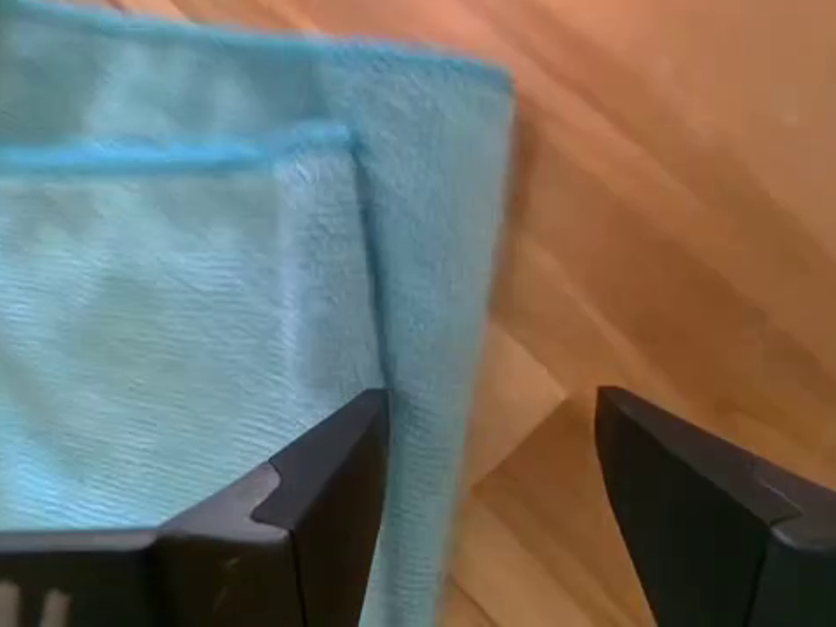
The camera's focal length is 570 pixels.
the blue towel seen at <65, 77> relative to the jaws, all three axes please
No need to be exact. Tell me briefly.

4 inches to the left, 2 inches up and 3 inches forward.

